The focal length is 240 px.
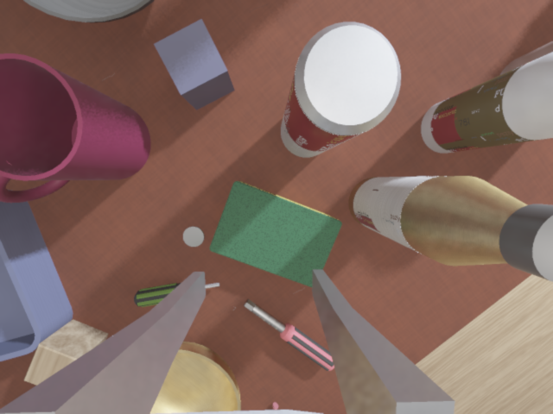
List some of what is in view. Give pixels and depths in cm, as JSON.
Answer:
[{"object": "sponge", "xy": [274, 234], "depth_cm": 23.1}, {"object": "block", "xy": [195, 65], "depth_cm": 19.3}, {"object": "screwdriver", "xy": [157, 293], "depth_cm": 24.2}, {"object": "can", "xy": [340, 88], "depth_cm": 11.2}, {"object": "coin", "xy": [193, 236], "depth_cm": 25.2}, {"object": "mug", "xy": [53, 130], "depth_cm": 21.3}]

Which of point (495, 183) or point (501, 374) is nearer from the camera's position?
point (495, 183)

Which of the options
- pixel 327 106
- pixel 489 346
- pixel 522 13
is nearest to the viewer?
pixel 327 106

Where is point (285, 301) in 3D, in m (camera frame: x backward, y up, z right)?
(-0.266, -0.107, 0.010)

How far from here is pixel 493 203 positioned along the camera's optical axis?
0.112 m

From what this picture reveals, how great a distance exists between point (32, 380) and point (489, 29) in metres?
0.567

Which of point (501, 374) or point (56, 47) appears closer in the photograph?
point (56, 47)

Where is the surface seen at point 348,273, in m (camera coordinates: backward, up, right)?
(-0.265, -0.076, 0.081)

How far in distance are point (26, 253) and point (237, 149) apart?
22.8cm

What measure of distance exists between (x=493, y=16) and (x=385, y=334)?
1.172ft

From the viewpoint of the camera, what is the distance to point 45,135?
206mm

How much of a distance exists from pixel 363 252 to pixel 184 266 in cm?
19.9

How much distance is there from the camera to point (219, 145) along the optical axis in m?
0.243

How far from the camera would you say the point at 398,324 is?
275 mm

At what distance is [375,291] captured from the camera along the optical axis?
269mm

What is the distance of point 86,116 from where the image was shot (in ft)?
0.510

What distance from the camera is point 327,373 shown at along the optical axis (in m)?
0.279

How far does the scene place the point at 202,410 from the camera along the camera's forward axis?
0.886 feet
